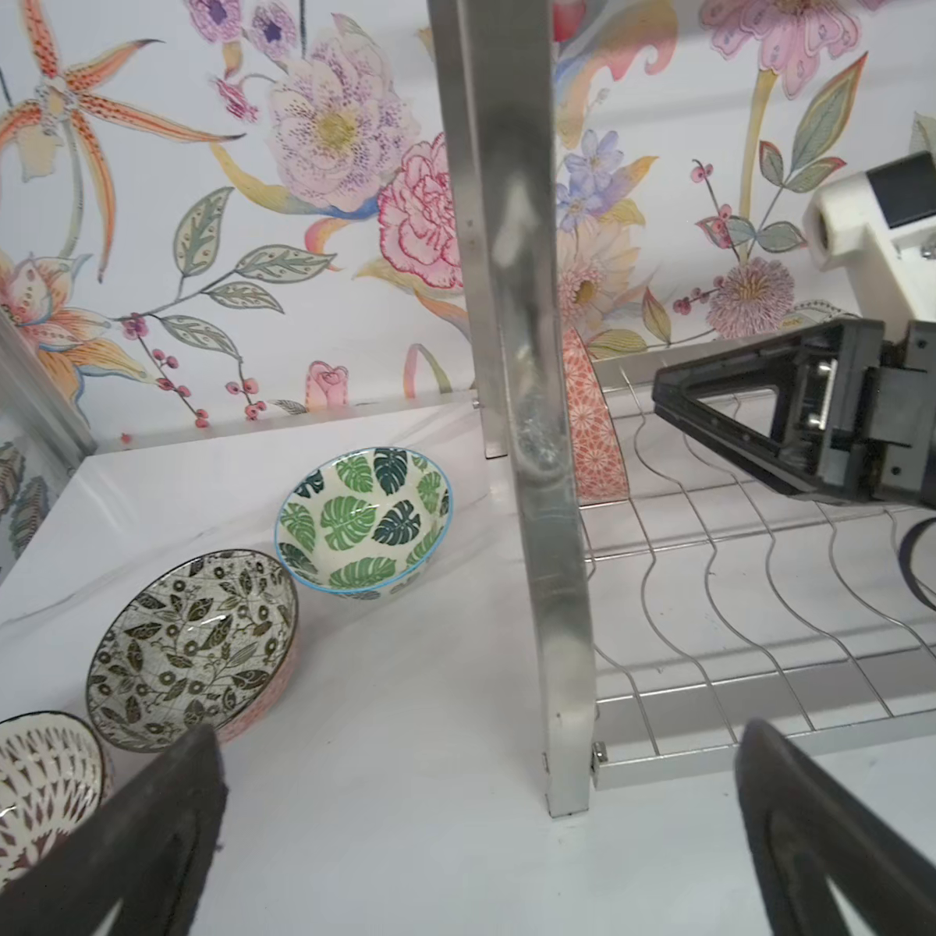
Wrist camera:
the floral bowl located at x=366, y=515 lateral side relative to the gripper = Left
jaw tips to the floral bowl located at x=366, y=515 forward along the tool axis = 11.2 inches
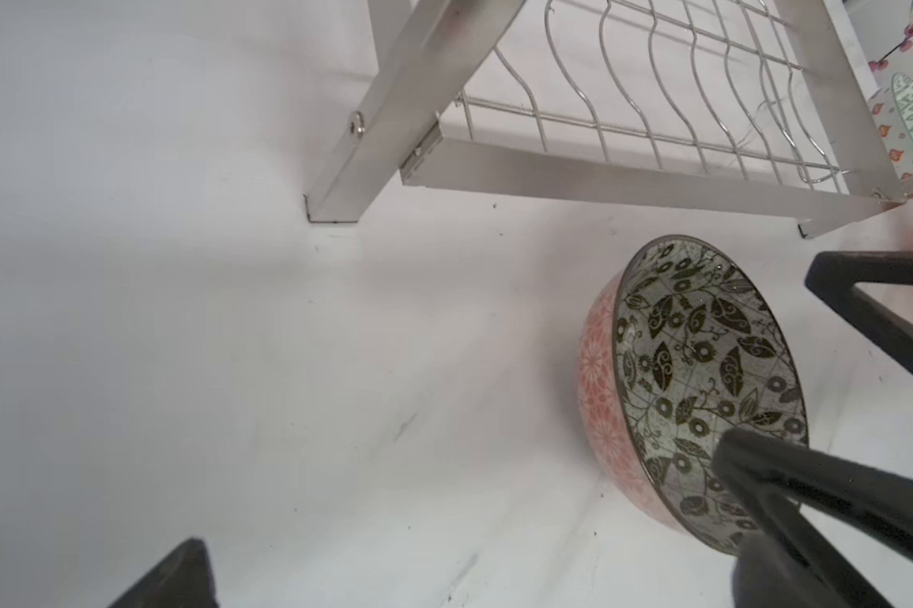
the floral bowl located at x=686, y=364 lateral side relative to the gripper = Right
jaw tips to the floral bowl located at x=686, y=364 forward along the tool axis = 5.4 inches
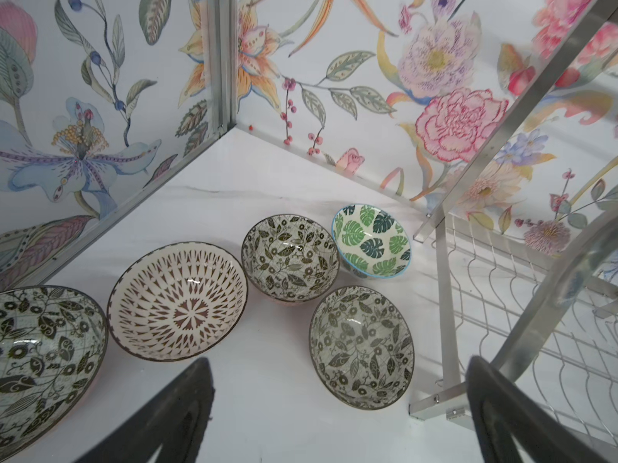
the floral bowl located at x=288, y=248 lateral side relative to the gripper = Left
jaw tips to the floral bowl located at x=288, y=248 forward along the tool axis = 9.7 inches
